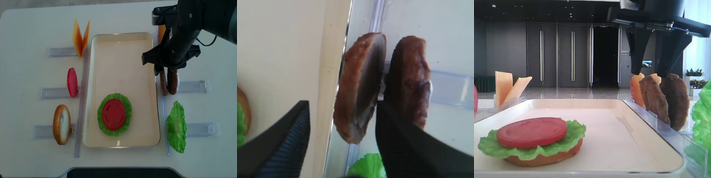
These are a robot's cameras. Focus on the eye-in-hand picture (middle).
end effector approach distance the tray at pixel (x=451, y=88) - 8 centimeters
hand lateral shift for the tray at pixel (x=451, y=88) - Right: 11 centimeters
